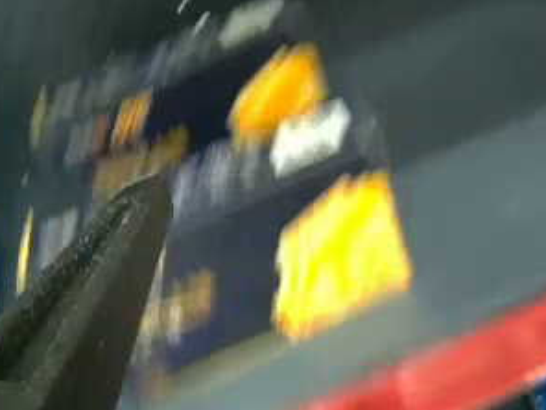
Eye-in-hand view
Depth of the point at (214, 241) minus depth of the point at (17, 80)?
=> -9.2 inches.
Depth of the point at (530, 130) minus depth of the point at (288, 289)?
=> 3.0 inches.
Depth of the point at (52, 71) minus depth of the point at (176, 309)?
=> 8.4 inches.
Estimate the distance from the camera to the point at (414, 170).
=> 14.8 inches.
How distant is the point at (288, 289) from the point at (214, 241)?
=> 1.9 inches.
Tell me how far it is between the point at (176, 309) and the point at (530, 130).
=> 9.6 inches.
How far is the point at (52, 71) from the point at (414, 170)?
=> 11.6 inches.
